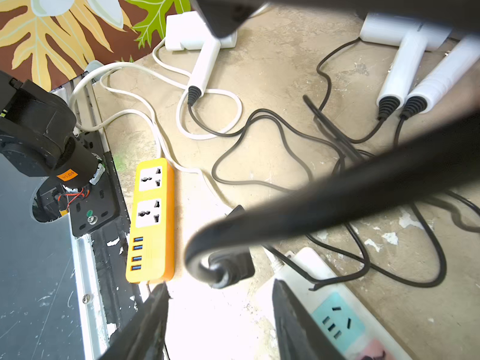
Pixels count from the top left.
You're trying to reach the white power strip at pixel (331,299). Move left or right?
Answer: The answer is right.
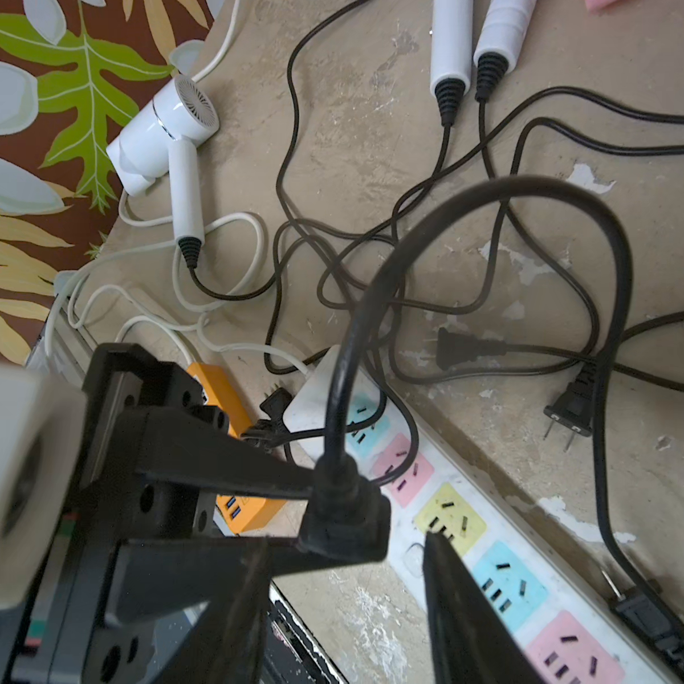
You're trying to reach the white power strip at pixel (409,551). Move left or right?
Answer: The answer is right.
